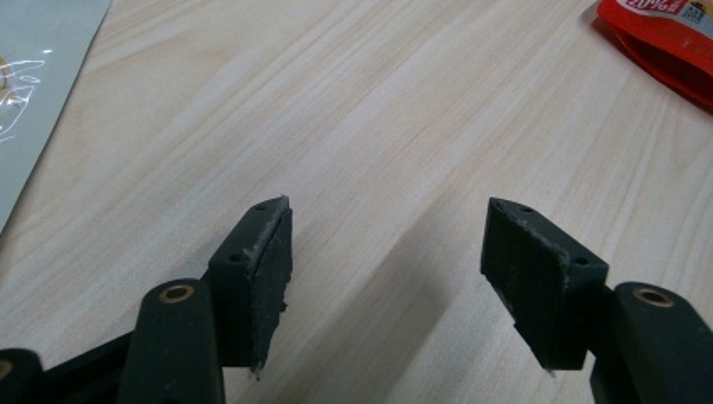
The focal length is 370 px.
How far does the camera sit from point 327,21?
156mm

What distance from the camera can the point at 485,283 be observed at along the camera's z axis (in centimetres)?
12.2

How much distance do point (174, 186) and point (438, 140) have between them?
96 millimetres

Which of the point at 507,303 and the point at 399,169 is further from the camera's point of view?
the point at 399,169

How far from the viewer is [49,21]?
0.425ft

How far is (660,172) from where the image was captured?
0.155m

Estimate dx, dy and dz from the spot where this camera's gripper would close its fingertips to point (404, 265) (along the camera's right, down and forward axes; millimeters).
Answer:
(6, 13, 7)

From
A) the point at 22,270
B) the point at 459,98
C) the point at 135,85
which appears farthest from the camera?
the point at 459,98

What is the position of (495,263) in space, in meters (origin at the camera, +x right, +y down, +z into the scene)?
(0.034, 0.015, 0.090)

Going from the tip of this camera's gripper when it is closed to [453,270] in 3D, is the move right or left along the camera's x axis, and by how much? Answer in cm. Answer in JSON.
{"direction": "right", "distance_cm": 2.3}

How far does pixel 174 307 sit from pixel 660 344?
0.242 feet

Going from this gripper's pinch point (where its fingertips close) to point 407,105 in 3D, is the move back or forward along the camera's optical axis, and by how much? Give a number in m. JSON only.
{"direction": "forward", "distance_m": 0.032}

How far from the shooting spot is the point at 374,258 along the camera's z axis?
11.9 centimetres

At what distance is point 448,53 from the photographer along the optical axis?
16.1cm

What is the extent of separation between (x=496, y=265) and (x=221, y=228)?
0.081 metres

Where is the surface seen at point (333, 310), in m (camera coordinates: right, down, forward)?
(-0.007, 0.033, 0.111)

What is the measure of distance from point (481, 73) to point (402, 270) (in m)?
0.097

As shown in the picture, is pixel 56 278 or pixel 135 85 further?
pixel 135 85

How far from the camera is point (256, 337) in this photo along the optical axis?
0.066m

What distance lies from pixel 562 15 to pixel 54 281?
23.8 centimetres

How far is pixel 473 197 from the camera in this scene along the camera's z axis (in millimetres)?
135

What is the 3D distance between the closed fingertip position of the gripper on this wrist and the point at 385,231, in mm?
10

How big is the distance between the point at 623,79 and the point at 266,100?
0.550 ft

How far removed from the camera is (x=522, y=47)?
171 millimetres

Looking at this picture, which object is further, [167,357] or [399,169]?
[399,169]

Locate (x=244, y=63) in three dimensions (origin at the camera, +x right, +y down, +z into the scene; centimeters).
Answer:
(-4.3, -5.4, 14.0)

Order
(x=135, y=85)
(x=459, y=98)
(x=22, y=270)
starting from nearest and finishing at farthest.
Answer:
(x=22, y=270) → (x=135, y=85) → (x=459, y=98)
